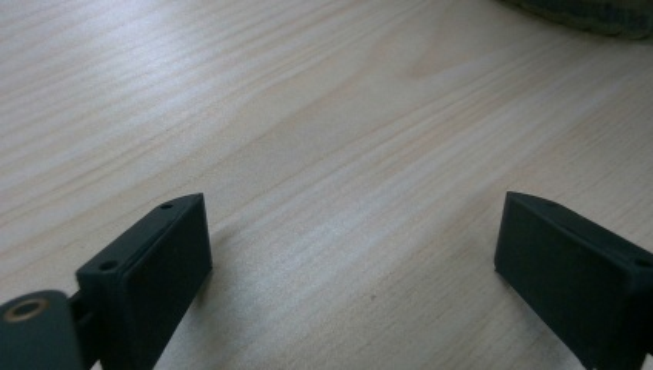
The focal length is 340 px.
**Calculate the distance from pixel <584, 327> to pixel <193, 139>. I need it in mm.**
127 mm

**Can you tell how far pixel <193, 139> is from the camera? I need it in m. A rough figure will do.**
Estimated at 0.13 m.

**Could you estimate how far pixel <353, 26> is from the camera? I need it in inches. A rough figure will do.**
The camera is 6 in from pixel <353, 26>.

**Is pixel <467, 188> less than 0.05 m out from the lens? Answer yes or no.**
no

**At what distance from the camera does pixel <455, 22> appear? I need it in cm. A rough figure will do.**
That's 16 cm.

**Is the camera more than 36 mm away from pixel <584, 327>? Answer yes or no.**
yes

